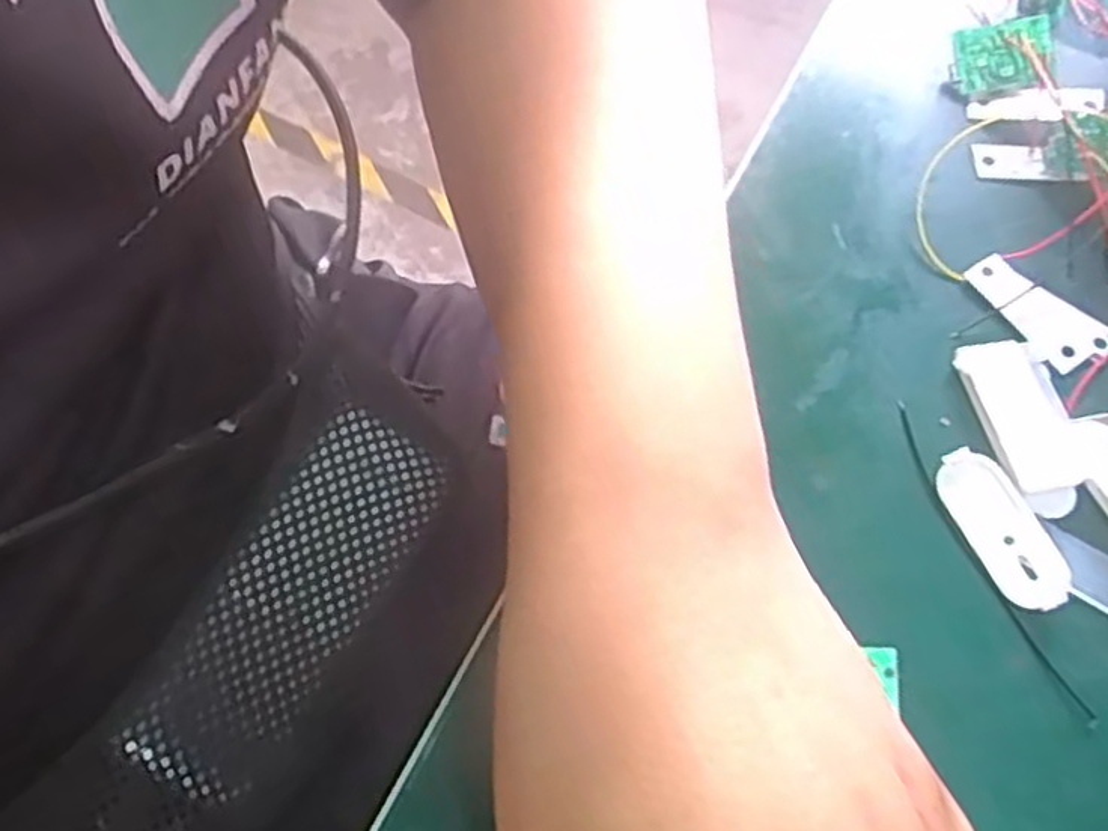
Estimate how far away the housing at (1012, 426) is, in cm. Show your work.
Endpoints: (988, 342), (1058, 489)
Physical size ≈ 5.1 cm
Apparent size = sqrt((1058 - 988)^2 + (489 - 342)^2) = 163 px
Focal length ≈ 1010 px
Depth = focal length * physical size / apparent size = 1010 * 5.1 / 163 = 31.6 cm
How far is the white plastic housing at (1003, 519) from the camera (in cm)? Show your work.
Endpoints: (951, 452), (1053, 609)
Physical size ≈ 5.5 cm
Apparent size = sqrt((1053 - 951)^2 + (609 - 452)^2) = 187 px
Depth = focal length * physical size / apparent size = 1010 * 5.5 / 187 = 29.7 cm
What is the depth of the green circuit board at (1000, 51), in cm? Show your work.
Endpoints: (951, 68), (1053, 48)
Physical size ≈ 4.0 cm
Apparent size = sqrt((1053 - 951)^2 + (68 - 48)^2) = 104 px
Depth = focal length * physical size / apparent size = 1010 * 4.0 / 104 = 38.8 cm
